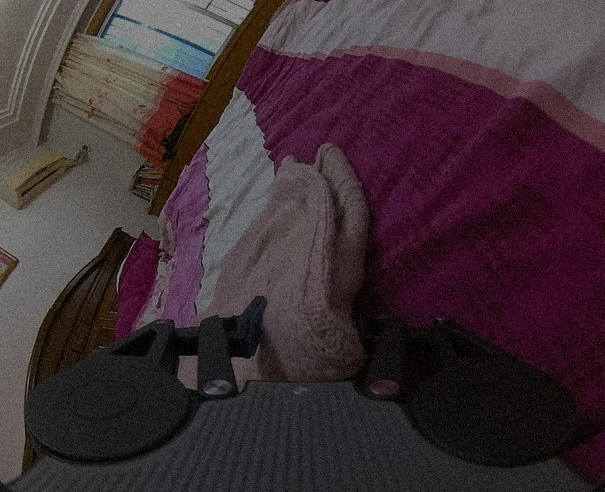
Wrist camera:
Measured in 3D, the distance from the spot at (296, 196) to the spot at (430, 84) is 12.4 cm.
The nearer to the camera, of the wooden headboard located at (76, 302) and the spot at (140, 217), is the wooden headboard located at (76, 302).
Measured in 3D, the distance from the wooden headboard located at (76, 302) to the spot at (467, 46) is 194.0 cm.
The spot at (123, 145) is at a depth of 242.5 cm.
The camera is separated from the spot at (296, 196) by 20.8 cm.
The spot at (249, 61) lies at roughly 87.4 cm from the camera.
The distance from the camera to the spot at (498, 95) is 9.9 cm.
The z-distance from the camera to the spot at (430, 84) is 14.4 cm.
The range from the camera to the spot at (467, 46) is 12.2 cm.
